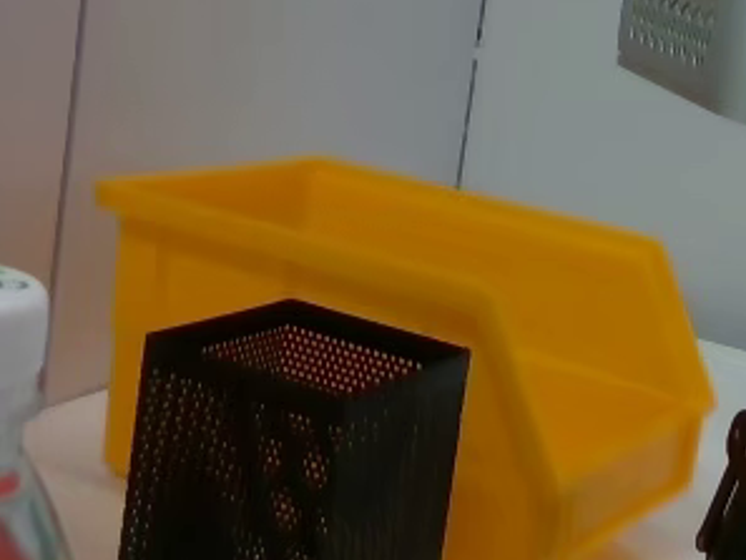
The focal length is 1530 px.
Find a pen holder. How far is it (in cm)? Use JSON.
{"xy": [297, 425], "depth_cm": 42.5}
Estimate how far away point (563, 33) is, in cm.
101.2
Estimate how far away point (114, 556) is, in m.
0.553
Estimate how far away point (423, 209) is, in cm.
67.7
